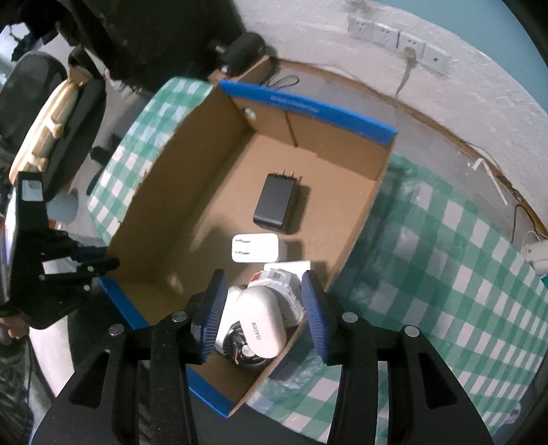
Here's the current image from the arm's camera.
I need to know if the white oval case at column 262, row 321 is closer than 7.4cm to the camera.
Nope
Give me the range from the camera to the white plug at column 258, row 248. (in cm)
22.0cm
Tell which is farther away: the surface at column 338, row 47 or the surface at column 230, row 207.
The surface at column 338, row 47
How far off is the surface at column 430, row 287 from whoever took this picture? (in cm)
21.8cm
From where this photo was taken, how far away is the surface at column 187, row 138? (in cm)
24.2cm
Estimate depth: the surface at column 379, row 61. (in cm)
52.8cm
